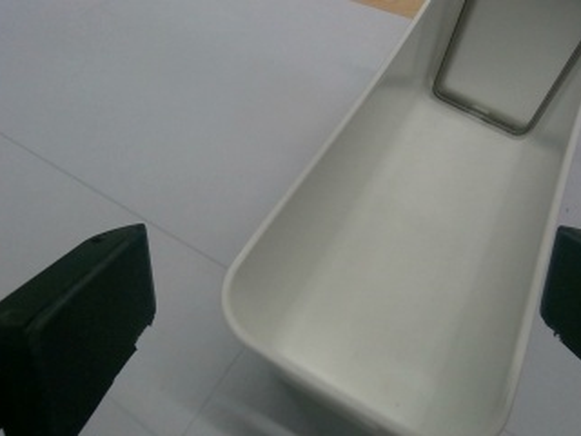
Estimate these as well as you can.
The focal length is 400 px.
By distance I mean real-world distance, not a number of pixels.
Distance (the point at (x=451, y=338), the point at (x=560, y=402)) ... 5.9 cm
farther from camera (the point at (x=175, y=209) vs the point at (x=451, y=338)) ... the point at (x=175, y=209)
sensor-to-point at (x=532, y=106) distance ... 27.0 cm
the point at (x=146, y=109) depth estimate ... 33.0 cm
